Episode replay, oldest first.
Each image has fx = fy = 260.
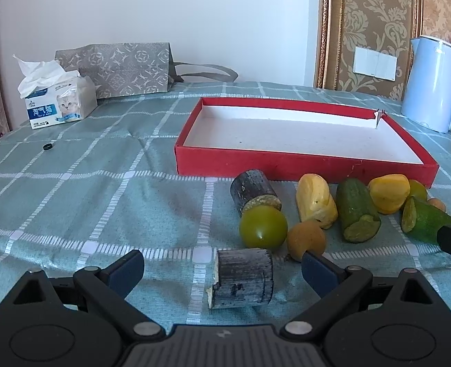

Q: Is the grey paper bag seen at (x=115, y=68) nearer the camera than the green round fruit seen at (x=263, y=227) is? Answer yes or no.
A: no
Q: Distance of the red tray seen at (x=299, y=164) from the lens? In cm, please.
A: approximately 24.6 cm
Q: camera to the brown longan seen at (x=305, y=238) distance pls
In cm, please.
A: approximately 16.5 cm
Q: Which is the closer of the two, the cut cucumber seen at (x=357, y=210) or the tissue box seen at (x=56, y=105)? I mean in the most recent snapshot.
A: the cut cucumber
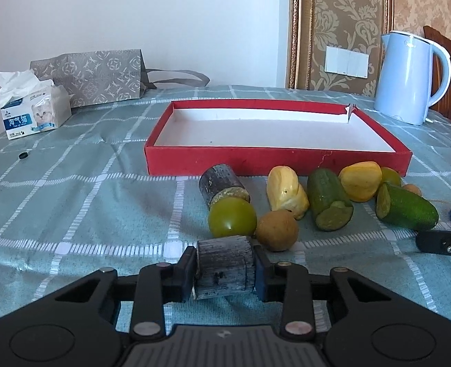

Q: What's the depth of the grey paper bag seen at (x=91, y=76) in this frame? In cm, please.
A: approximately 49.1 cm
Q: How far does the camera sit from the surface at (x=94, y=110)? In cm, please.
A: approximately 50.1 cm
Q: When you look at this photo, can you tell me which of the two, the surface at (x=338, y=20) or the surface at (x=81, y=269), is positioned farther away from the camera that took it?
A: the surface at (x=338, y=20)
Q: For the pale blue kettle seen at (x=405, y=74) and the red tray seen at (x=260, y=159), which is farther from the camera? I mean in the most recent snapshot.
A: the pale blue kettle
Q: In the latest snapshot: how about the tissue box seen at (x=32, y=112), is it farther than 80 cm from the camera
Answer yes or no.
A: no
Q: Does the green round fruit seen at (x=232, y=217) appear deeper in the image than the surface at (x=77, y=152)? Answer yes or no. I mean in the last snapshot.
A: no
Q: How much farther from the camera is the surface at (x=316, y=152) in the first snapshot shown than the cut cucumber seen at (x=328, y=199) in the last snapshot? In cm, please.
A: 12.8 cm
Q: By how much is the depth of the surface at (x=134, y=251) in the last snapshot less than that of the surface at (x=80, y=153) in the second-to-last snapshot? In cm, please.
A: 14.0 cm
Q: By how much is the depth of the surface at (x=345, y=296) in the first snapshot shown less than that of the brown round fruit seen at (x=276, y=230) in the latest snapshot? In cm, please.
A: 9.6 cm
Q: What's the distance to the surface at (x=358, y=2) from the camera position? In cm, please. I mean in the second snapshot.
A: approximately 62.5 cm
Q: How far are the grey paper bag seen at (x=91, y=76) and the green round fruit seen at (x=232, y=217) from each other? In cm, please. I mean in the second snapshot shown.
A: approximately 51.7 cm
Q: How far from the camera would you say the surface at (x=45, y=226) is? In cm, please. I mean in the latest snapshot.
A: approximately 18.9 cm
